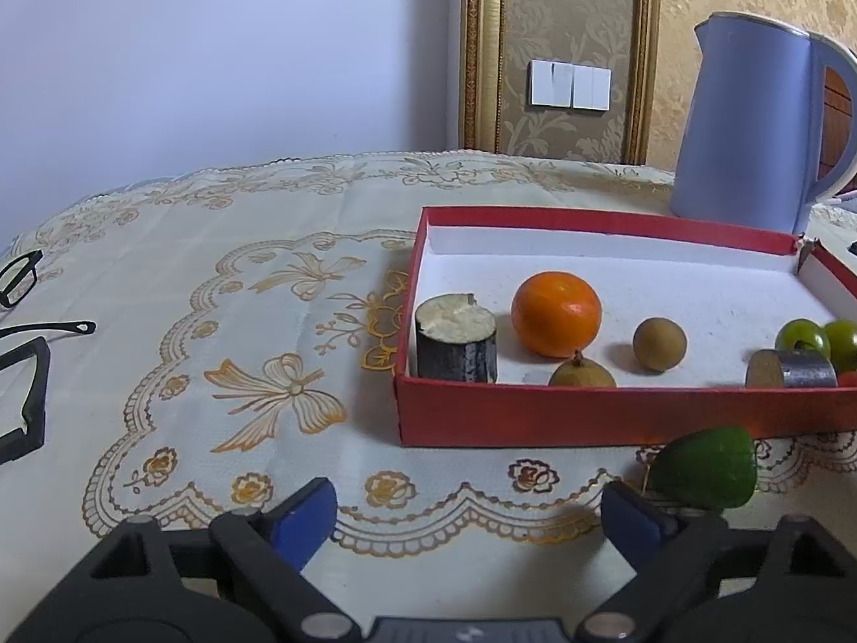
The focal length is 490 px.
Question: If the red tray at pixel (729, 283) must end up exactly halfway across the photo, which way does it travel, left or right?
Answer: left

Question: If the orange at pixel (556, 312) were pushed sideways until it fit snugly against the blue kettle, which way would it travel in the photo, right or left?
Answer: right

Question: Does the red cherry tomato at pixel (852, 383) fail to be nearer the lens than the blue kettle?
Answer: no

Question: In 'the blue kettle is ___ the camera than the orange at pixel (556, 312)', which phrase, closer to or farther from, would make the sentence wrong?
Answer: closer to

Question: If a scanner swept across the photo starting from its left edge, which would it reach first, the orange at pixel (556, 312) or the blue kettle?
Answer: the orange

